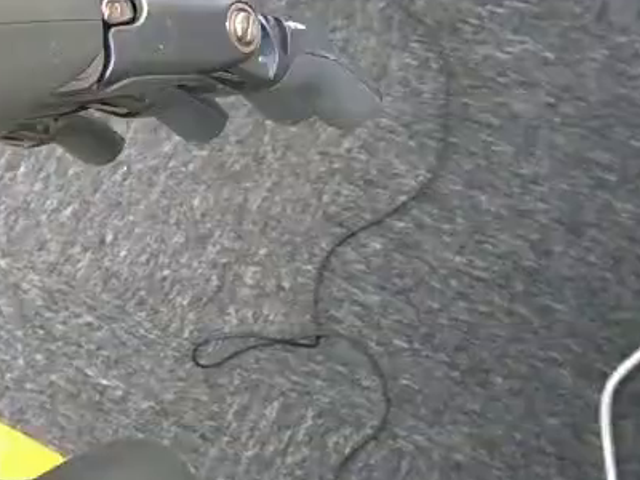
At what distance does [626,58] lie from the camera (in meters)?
0.827

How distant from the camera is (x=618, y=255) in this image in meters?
0.763

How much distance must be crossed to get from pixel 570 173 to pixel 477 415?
278 millimetres

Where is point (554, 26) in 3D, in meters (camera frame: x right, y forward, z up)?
(0.259, 0.842, 0.240)

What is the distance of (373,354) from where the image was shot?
74.2 cm

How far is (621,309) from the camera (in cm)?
74.7

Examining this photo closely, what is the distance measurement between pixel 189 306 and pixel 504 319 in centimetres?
33.6

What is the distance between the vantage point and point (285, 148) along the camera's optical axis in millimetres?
815

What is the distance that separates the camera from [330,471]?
0.708 metres

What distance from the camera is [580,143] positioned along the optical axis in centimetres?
80.0

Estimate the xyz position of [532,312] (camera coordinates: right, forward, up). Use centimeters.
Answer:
(21.4, 74.9, -7.6)

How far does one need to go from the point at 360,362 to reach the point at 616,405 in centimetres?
24.9

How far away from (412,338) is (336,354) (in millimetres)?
80

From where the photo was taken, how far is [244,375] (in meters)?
0.741

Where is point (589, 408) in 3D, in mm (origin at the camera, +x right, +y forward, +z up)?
(262, 720, -168)

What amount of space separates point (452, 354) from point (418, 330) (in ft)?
0.136

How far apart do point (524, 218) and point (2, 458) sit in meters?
0.637

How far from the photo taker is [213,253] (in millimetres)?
782
